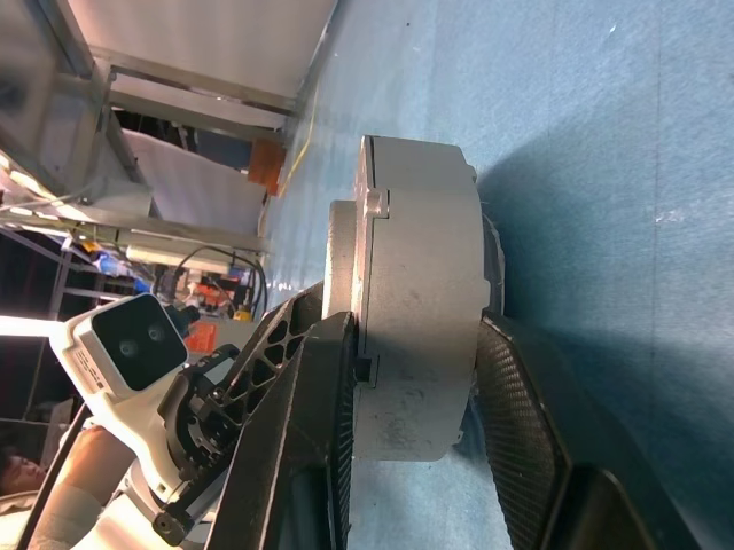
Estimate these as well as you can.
Query: Is point (373, 62) nearer the camera than point (528, 174), or is it the reverse?
a. point (528, 174)
b. point (373, 62)
Result: a
Query: If you stretched a string from point (189, 78) straight to the housing at pixel (420, 262), how long would it be?
a. 164.8 cm
b. 32.8 cm
c. 56.2 cm
d. 96.2 cm
Result: d
Query: Find the distance between point (99, 219) and the camera.
a. 31.6 cm
b. 63.7 cm
c. 90.4 cm
d. 44.9 cm
Result: c
